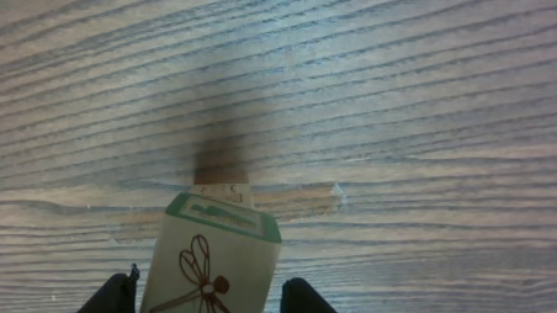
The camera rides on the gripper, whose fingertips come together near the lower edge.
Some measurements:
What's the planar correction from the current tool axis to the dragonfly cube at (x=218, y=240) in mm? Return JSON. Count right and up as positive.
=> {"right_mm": 0, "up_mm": 12}
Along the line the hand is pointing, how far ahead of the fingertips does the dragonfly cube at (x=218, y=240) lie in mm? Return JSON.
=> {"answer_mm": 7}
